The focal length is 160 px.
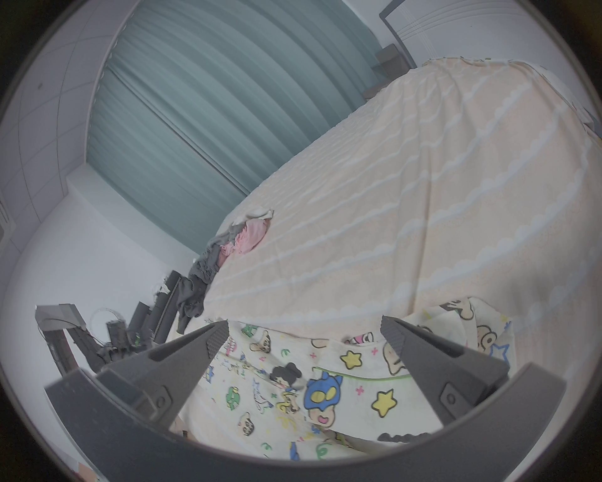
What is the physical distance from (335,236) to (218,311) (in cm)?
43.2

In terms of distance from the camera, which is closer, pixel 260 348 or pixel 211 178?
pixel 260 348

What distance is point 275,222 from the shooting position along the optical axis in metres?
0.547

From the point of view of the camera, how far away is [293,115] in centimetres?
108.4

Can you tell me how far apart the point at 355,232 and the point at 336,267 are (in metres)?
0.068

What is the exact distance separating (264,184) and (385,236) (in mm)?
1073

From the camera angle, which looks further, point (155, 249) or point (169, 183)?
point (155, 249)

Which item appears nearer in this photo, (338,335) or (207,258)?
(338,335)

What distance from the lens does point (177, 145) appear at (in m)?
1.218

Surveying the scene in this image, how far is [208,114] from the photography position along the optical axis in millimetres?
1048

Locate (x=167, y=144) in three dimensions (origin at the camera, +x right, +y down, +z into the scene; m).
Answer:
(-1.353, -0.981, 1.196)

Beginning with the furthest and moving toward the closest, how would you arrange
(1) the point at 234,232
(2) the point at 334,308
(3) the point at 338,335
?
(1) the point at 234,232, (2) the point at 334,308, (3) the point at 338,335

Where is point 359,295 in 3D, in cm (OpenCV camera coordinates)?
(7.8, 7.1, 20.0)

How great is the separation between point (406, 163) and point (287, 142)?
1.251 meters

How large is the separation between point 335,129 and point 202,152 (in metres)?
1.243

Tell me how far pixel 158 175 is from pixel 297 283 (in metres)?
2.183

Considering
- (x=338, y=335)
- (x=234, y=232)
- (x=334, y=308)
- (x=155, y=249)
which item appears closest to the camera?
(x=338, y=335)

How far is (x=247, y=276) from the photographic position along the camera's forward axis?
455 mm

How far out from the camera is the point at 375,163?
1.100 ft

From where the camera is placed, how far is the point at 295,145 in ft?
4.141

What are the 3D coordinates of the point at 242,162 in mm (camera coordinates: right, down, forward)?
(-550, -740, 1387)

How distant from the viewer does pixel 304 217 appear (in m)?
0.422

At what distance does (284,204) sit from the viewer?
594mm
